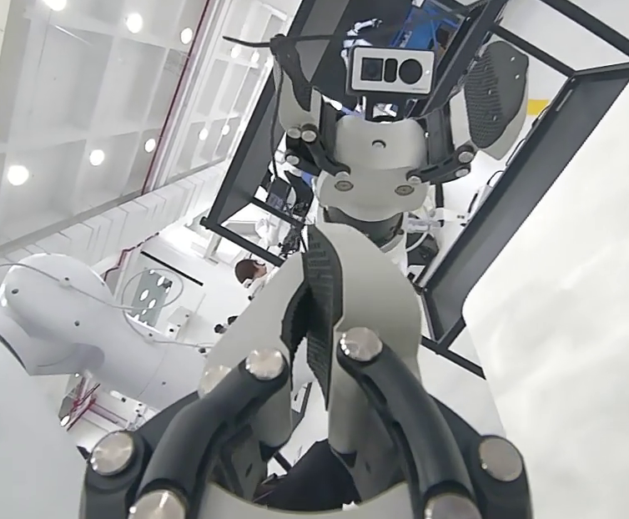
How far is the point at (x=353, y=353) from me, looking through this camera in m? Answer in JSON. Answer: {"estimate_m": 0.08}
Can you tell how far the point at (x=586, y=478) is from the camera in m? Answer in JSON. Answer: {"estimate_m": 0.27}
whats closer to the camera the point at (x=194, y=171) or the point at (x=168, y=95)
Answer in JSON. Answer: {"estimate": "point at (x=168, y=95)"}
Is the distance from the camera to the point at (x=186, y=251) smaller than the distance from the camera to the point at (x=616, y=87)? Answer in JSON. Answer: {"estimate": false}
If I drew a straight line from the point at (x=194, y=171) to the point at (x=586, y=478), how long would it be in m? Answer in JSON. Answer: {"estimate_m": 6.09}
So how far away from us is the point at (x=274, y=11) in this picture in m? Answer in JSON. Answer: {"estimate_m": 5.13}
